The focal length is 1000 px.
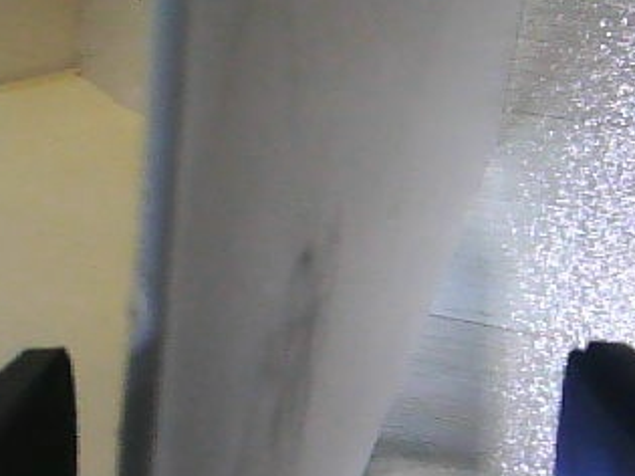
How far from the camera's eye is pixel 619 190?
561 mm

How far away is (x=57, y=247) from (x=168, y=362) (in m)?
0.325

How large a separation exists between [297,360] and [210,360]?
2.24 inches

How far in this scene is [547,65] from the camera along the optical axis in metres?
0.559

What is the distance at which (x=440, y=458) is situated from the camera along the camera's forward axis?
0.634 m

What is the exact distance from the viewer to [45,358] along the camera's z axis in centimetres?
11.2

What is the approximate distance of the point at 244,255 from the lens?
0.132m

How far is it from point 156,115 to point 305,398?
10.8 cm

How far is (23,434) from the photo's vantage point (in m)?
0.098

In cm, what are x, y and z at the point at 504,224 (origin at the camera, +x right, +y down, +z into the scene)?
(11.1, -0.8, 58.6)

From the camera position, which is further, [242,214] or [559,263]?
[559,263]

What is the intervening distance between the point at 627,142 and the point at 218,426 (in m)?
0.463

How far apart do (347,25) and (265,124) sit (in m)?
0.044

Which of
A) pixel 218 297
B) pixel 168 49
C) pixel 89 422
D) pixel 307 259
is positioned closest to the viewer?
pixel 168 49

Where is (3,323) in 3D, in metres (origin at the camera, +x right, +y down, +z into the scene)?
(-0.111, 0.030, 0.358)

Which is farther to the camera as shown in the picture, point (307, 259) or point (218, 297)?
point (307, 259)

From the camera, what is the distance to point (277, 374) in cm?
16.6

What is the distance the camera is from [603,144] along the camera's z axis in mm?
559

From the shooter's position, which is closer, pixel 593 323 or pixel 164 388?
pixel 164 388

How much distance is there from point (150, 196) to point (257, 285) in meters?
0.040

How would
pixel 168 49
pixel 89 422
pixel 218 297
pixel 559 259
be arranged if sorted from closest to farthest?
pixel 168 49, pixel 218 297, pixel 89 422, pixel 559 259

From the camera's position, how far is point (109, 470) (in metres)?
0.272

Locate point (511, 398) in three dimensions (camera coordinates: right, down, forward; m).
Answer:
(0.117, 0.096, 0.609)
